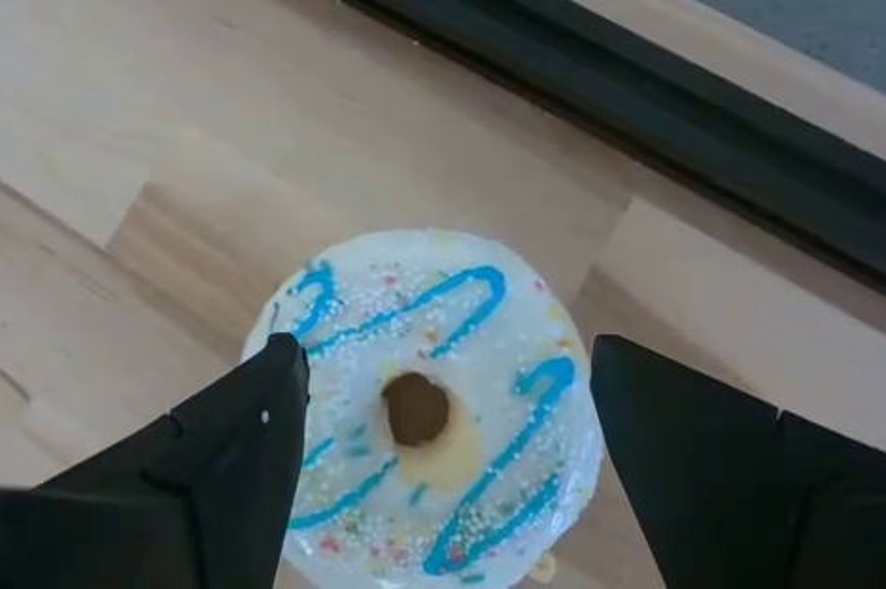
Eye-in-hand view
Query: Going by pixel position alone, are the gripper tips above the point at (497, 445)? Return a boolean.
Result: True.
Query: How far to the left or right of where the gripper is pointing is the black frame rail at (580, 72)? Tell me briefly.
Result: Should be 3.4 centimetres right.
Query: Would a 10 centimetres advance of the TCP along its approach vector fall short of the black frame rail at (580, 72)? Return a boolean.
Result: False
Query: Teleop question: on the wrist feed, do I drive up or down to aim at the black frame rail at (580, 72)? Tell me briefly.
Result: Should be up.
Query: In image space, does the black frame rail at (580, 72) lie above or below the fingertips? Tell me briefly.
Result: The black frame rail at (580, 72) appears above the fingertips in the 2D image.
